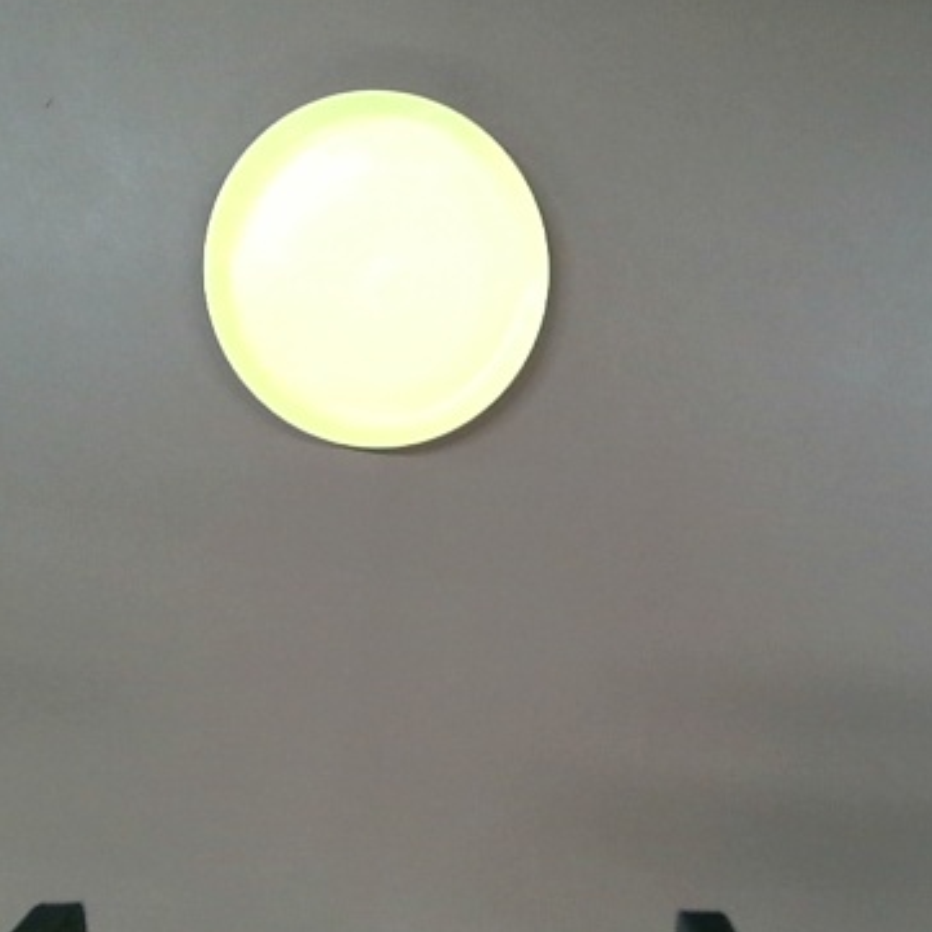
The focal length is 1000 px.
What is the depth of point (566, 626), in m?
0.577
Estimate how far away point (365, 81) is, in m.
0.534
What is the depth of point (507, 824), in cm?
59.9
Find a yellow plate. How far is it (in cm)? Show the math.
Location: (375, 238)
Endpoints: (376, 91), (376, 447)
Span in the image = 447 - 91 = 356 px
Real span ~ 18.8 cm
Distance from the camera = focal length * real span / span in the image = 1000 * 18.8 / 356 = 52.8 cm
